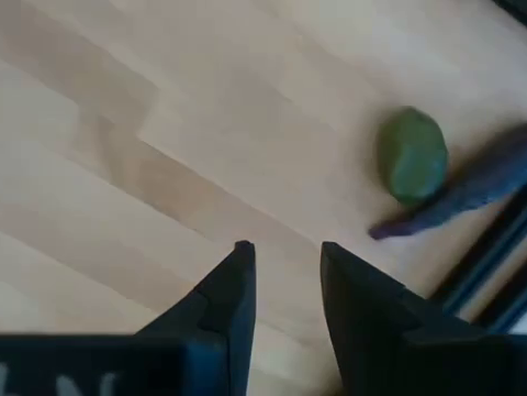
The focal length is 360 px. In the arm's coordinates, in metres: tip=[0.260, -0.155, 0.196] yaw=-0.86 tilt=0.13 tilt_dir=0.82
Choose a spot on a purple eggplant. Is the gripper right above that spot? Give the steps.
Purple eggplant: pixel (518, 158)
Where the gripper would land: (262, 164)
Error right in the picture ≈ 0.202 m
Error up in the picture ≈ 0.009 m
Picture right, in the arm's axes = (cos(yaw), sin(yaw)) = (cos(-0.86), sin(-0.86)) = (0.652, -0.758)
Picture up, in the arm's axes = (-sin(yaw), cos(yaw)) = (0.758, 0.652)
Move = error right × picture right + error up × picture up = 0.202 × (0.652, -0.758) + 0.009 × (0.758, 0.652) = (0.139, -0.147) m
Goal = tip + move = (0.260, -0.155) + (0.139, -0.147) = (0.399, -0.302) m
Distance to move = √(0.139² + (-0.147)²) = 0.202 m
Lined up (within 0.02 m)? 0.202 ≥ 0.02, so no
